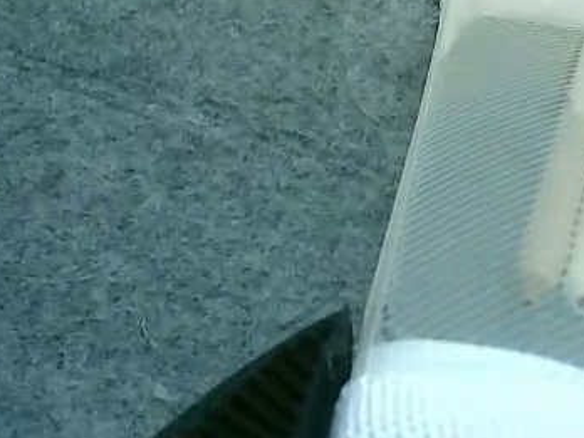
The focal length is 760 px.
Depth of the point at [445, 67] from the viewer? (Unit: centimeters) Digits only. 25.4
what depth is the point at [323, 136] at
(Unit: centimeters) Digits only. 27.0
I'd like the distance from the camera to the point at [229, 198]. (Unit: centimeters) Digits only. 27.4
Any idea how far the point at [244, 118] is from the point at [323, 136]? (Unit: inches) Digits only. 1.1
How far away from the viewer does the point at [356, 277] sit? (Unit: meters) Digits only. 0.270
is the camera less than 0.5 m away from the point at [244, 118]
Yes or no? yes
